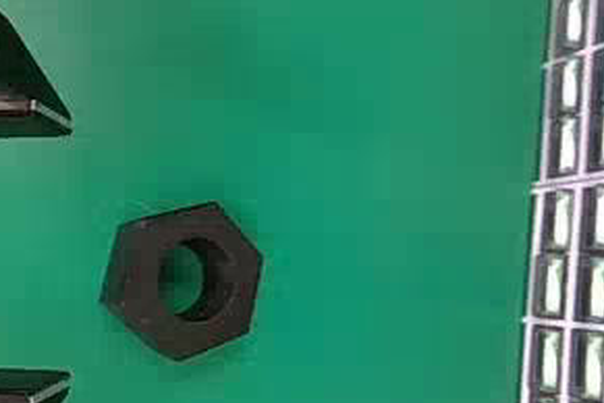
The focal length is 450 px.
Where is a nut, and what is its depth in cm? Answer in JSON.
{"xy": [138, 281], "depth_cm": 25.0}
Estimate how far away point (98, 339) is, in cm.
28.8
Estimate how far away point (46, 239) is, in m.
0.274
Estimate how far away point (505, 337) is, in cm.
51.8
